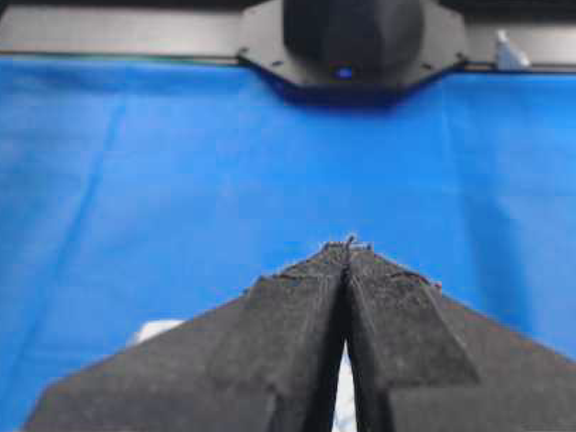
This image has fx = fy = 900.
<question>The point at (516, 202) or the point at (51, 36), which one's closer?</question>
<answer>the point at (516, 202)</answer>
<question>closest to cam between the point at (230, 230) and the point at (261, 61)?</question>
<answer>the point at (230, 230)</answer>
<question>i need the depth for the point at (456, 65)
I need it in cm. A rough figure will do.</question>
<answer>82 centimetres</answer>
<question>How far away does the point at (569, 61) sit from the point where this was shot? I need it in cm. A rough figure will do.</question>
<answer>86 centimetres</answer>
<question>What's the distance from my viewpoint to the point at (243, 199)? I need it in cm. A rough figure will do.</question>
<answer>67 centimetres</answer>
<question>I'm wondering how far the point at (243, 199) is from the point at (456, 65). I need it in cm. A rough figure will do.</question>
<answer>27 centimetres</answer>
